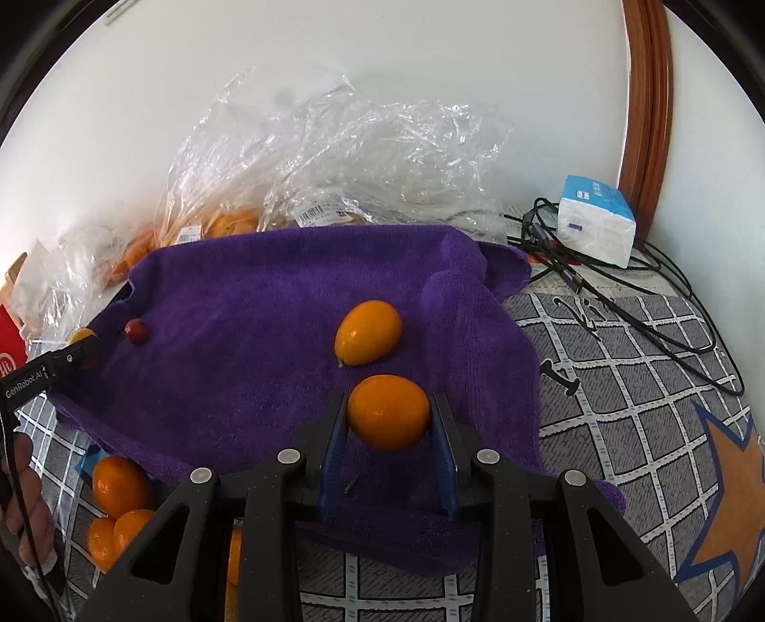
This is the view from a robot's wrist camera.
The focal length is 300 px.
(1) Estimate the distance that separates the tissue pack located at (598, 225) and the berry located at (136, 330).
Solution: 44.5 centimeters
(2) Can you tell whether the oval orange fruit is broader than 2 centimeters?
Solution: yes
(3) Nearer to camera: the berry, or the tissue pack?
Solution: the berry
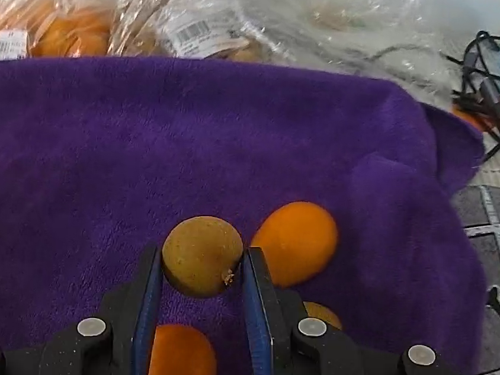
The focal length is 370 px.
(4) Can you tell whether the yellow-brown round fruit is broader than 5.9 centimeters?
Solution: no
